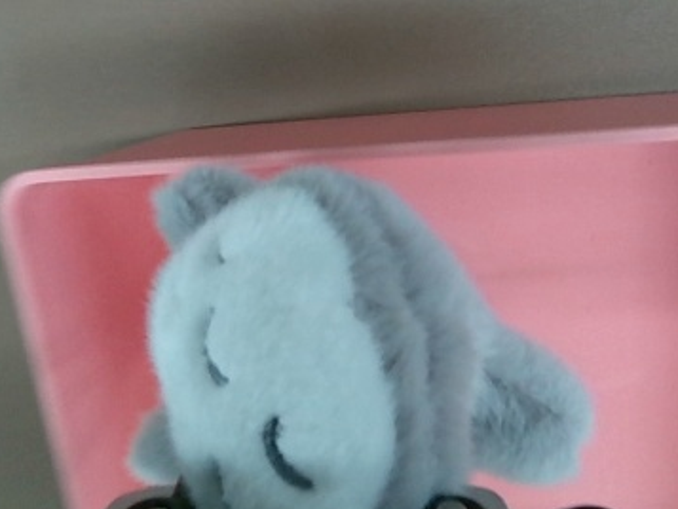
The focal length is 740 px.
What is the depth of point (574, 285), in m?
0.300
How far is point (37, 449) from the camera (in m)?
0.365
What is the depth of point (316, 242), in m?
0.125
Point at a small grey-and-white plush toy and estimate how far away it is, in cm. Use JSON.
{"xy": [340, 375], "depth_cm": 11.3}
